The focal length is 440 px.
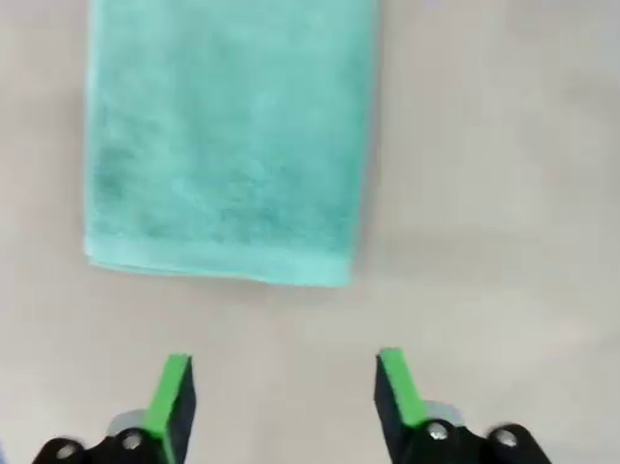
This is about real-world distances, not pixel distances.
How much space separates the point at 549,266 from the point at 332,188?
0.521ft

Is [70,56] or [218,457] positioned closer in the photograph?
[70,56]

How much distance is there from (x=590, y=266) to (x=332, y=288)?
0.615ft

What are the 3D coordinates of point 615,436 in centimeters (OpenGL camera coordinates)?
(28.4, -18.2, -30.7)

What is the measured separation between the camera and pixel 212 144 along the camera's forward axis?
0.252 m

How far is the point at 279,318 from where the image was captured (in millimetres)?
275

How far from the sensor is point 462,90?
248mm

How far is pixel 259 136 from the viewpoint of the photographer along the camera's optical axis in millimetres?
251

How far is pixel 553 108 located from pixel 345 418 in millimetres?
252

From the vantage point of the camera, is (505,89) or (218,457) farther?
(218,457)

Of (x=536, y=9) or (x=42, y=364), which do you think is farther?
(x=42, y=364)

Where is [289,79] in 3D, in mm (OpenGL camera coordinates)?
(-11, 88, -245)

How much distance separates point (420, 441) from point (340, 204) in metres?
0.177

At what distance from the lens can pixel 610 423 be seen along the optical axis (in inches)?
11.92

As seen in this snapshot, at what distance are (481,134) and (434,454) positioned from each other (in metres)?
0.211

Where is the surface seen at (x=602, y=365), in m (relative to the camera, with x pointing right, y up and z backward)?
(0.236, -0.103, -0.290)

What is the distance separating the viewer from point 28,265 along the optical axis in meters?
0.264

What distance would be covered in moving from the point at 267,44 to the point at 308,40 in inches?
0.94

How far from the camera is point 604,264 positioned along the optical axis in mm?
273

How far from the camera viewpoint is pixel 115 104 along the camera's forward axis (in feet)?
0.802

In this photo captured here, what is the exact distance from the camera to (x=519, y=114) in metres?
0.251
